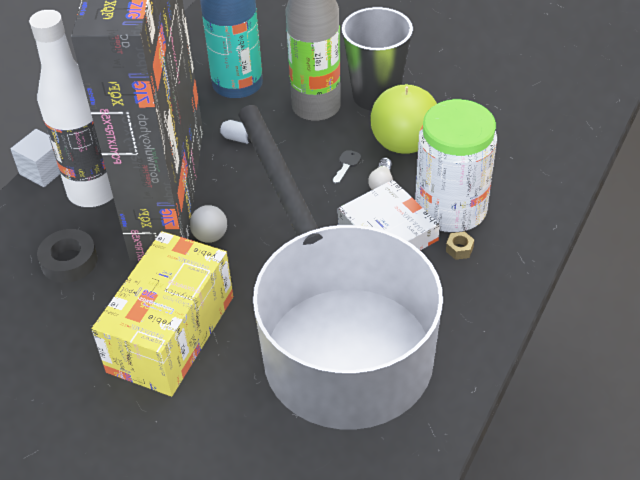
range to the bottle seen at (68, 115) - 100.9 cm
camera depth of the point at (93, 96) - 88.5 cm
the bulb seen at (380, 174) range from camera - 109.1 cm
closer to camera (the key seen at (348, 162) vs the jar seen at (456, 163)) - the jar
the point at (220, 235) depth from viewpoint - 105.1 cm
